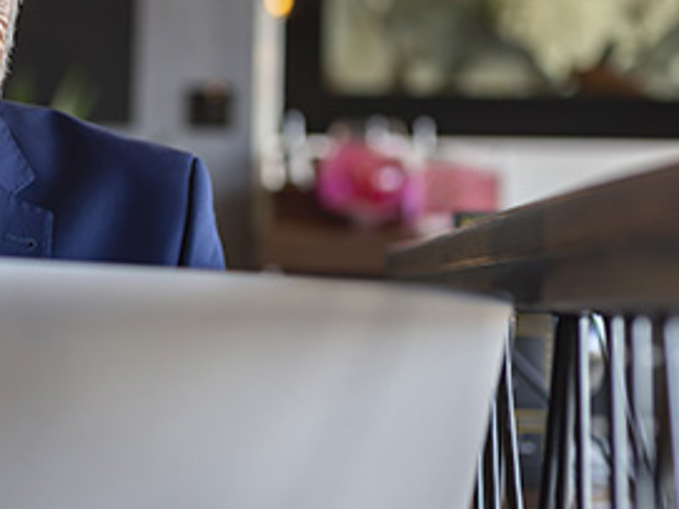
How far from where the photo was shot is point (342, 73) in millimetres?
5642

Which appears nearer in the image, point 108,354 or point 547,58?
point 108,354

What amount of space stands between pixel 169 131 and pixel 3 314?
4.60 metres

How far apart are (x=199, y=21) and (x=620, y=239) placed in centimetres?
475

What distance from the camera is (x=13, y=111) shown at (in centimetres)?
161

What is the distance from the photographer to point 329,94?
564 centimetres

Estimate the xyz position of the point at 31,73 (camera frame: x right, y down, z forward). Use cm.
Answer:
(-83, -49, 532)

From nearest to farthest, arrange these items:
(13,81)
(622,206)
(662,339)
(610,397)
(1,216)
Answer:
(622,206)
(662,339)
(610,397)
(1,216)
(13,81)

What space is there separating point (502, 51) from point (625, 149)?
43 centimetres

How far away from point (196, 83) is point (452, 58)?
29.4 inches

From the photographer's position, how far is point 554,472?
44.9 inches

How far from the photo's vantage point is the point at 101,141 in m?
1.58

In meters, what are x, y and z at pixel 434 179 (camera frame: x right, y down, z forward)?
(0.23, -0.18, 4.90)

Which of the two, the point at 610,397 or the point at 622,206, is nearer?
the point at 622,206

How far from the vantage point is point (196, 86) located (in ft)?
17.6

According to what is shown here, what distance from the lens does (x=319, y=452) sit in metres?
0.88

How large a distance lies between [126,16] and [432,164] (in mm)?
986

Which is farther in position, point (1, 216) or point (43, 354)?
point (1, 216)

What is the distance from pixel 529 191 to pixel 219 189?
823 millimetres

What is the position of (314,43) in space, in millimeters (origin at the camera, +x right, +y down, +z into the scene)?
(-71, -589, 5625)

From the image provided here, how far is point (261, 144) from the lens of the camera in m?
5.42

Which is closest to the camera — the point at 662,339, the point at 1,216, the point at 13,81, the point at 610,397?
the point at 662,339

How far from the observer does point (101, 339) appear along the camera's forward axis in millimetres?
824
